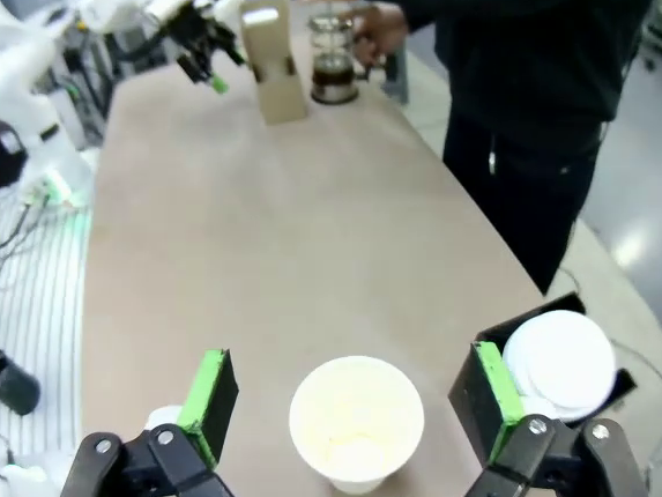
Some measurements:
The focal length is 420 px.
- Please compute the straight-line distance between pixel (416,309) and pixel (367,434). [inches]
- approximately 6.7 in
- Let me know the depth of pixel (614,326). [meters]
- approximately 1.412 m
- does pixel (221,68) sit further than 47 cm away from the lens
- yes
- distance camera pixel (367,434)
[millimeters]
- approximately 390 mm
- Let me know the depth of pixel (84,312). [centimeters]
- approximately 52.2 cm
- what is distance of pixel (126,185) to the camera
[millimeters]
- approximately 694 mm
